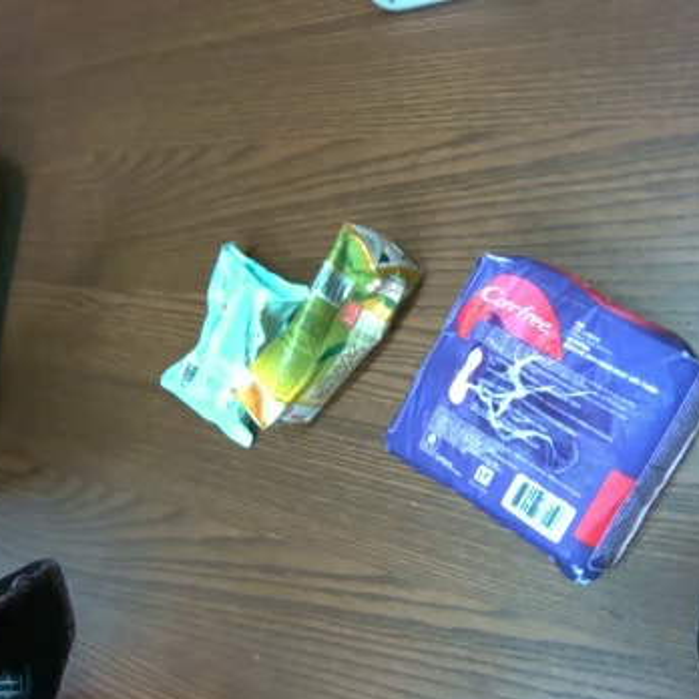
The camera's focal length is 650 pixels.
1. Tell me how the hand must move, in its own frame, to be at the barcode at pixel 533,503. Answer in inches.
Right 3 inches, down 5 inches, forward 7 inches
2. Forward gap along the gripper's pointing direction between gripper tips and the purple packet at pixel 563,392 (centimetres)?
21 centimetres
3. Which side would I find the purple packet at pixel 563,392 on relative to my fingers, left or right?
Right
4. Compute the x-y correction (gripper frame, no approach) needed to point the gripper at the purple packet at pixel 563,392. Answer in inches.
Right 3 inches, down 3 inches
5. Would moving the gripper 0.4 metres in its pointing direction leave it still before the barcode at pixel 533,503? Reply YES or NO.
NO
